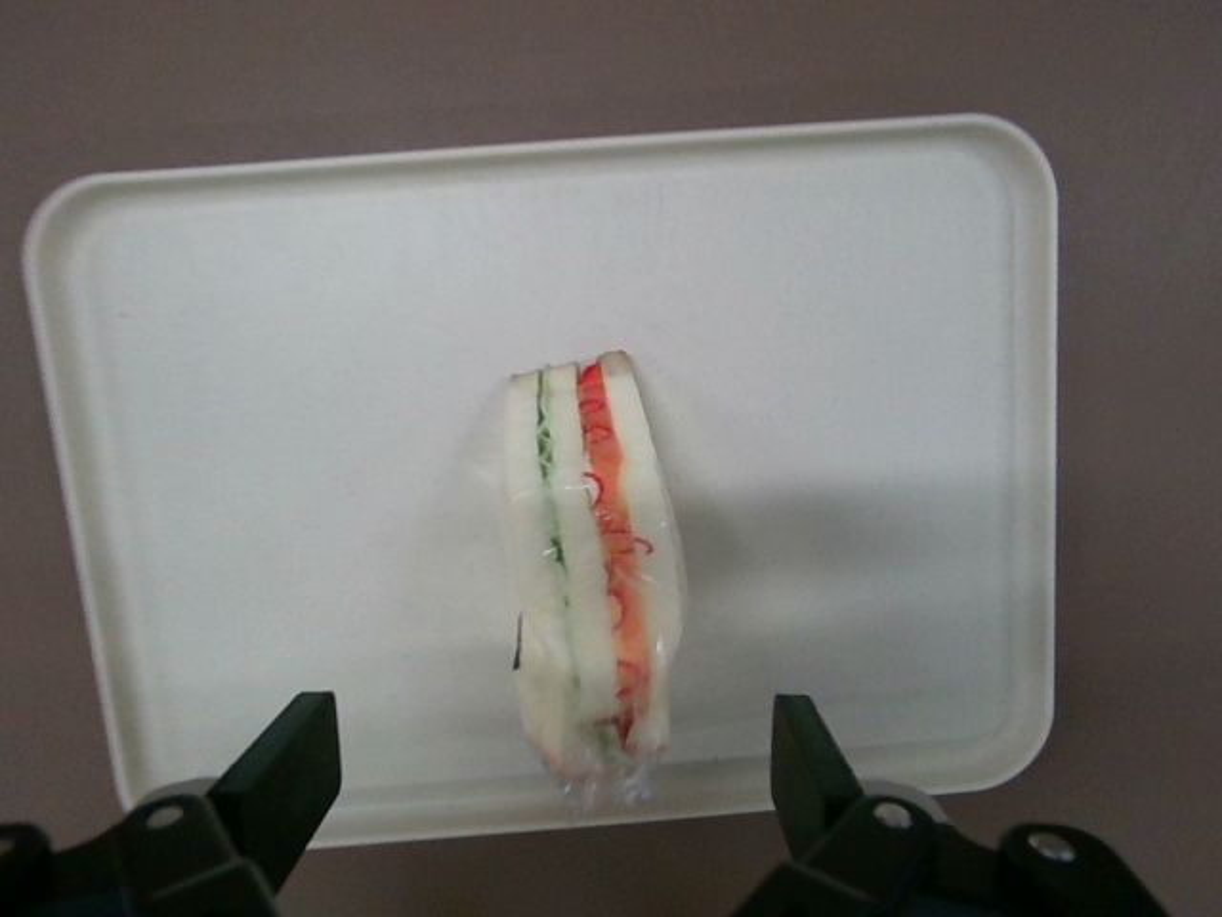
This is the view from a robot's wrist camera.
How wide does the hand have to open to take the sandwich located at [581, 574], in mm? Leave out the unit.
52

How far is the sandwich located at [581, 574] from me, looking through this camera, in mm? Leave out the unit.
220

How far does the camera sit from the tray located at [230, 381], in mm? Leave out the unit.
281

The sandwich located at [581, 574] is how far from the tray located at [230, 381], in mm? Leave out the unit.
164

